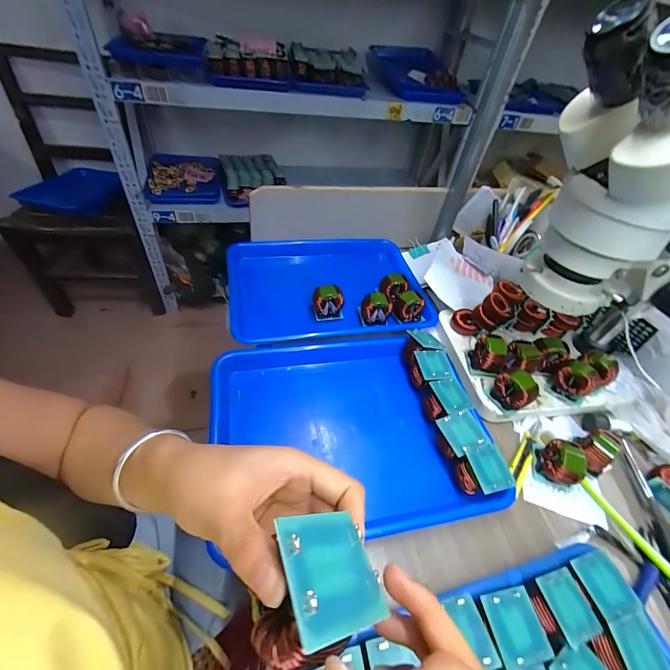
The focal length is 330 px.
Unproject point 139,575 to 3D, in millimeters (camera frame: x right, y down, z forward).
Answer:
(-204, 251, 349)

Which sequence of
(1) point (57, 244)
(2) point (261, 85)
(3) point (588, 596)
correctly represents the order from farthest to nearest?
(1) point (57, 244) → (2) point (261, 85) → (3) point (588, 596)

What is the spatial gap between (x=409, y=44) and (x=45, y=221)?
1525mm

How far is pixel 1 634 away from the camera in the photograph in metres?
0.152

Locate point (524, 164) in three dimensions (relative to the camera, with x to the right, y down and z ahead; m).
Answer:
(0.865, -0.778, 1.524)

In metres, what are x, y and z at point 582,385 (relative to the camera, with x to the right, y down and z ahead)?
(0.330, 0.067, 0.445)

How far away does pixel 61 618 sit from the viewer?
17.2 cm

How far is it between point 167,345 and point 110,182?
2.352 ft

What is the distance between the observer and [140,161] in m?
1.239

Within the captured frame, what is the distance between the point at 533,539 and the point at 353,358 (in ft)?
0.988

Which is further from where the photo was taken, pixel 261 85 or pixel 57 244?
pixel 57 244

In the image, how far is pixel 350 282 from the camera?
2.332ft

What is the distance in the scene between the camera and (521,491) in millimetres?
398

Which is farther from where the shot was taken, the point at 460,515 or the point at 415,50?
the point at 415,50

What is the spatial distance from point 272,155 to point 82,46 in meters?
0.644

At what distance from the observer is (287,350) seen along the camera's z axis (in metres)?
0.471

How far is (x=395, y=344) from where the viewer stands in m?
0.507

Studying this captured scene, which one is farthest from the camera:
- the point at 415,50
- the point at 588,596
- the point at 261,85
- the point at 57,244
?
the point at 415,50

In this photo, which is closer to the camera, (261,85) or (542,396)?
(542,396)

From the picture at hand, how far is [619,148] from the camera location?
26.2 centimetres

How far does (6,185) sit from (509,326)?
6.327 ft

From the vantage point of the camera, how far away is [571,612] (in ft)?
0.939

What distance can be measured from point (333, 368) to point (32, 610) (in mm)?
363
